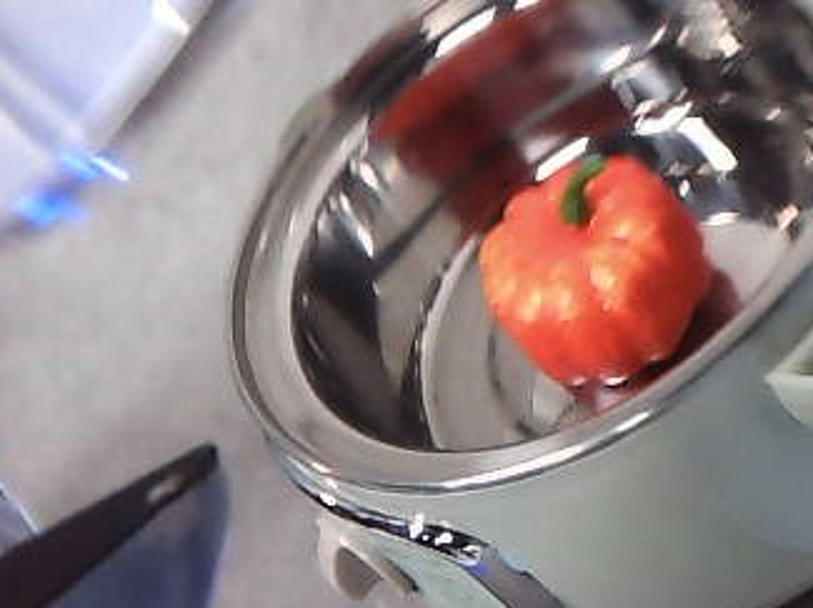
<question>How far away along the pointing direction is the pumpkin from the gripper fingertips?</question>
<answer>8.8 in</answer>
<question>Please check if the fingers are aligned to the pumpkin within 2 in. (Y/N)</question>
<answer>N</answer>
